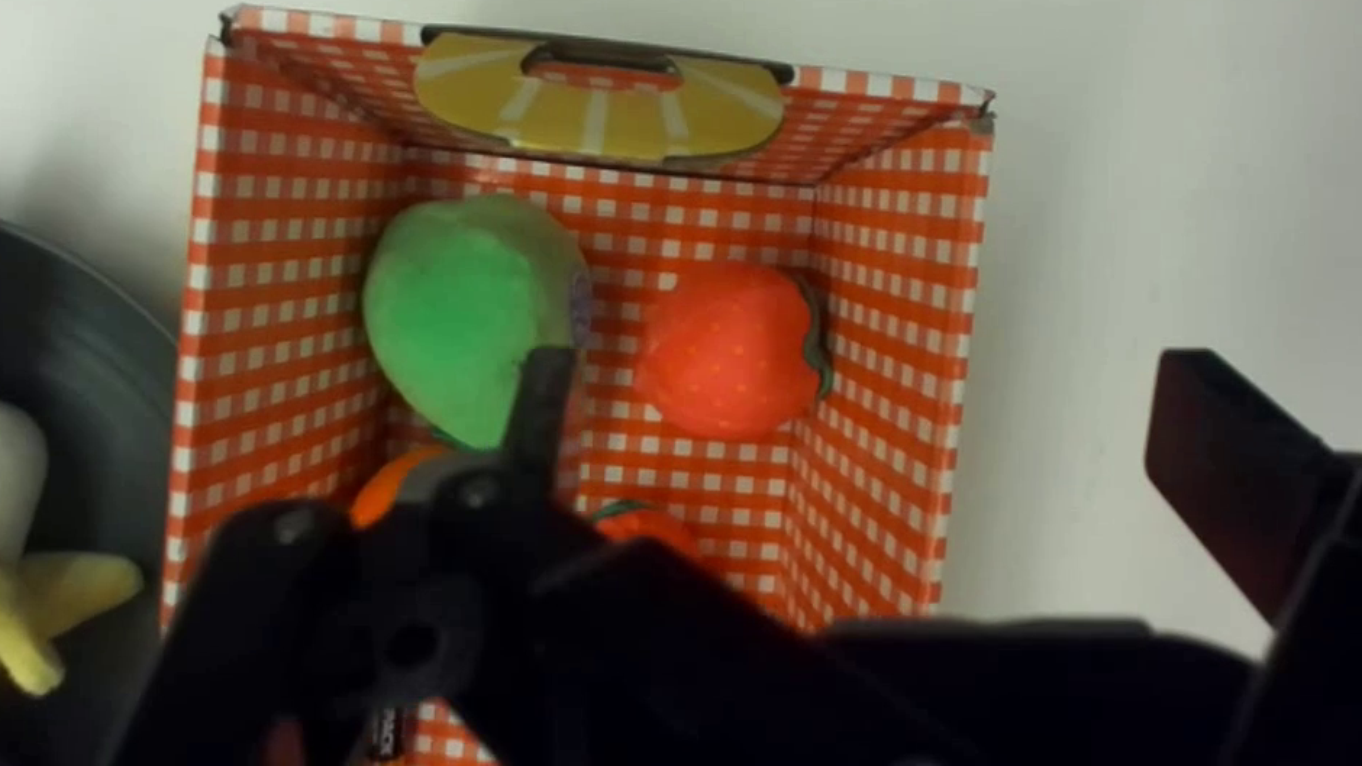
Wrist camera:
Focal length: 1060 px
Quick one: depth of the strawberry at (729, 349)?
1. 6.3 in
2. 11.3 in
2
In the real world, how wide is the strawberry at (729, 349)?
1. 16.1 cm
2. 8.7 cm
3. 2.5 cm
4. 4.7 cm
4
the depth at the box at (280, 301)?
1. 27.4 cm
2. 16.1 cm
1
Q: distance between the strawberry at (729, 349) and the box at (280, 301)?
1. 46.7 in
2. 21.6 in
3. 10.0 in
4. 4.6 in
4
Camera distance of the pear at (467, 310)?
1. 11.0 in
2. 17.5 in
1
